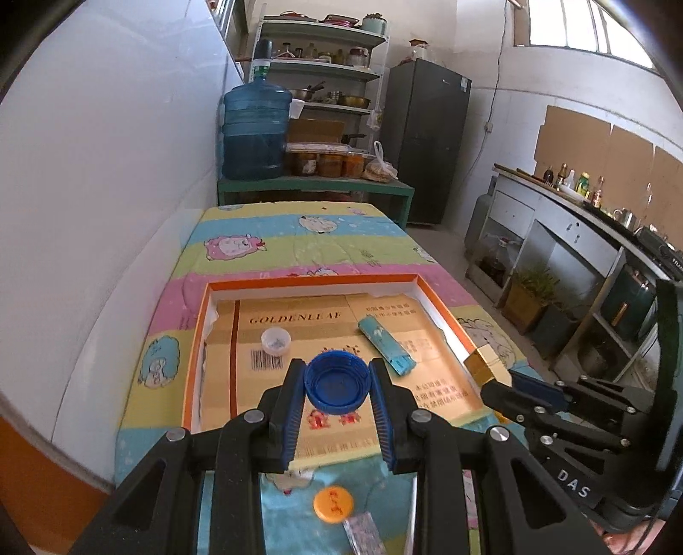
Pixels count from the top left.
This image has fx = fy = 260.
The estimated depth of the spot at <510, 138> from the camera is 143.5 cm.
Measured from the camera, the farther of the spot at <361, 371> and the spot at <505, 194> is the spot at <505, 194>.
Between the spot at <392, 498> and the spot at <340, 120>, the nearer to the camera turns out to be the spot at <392, 498>.
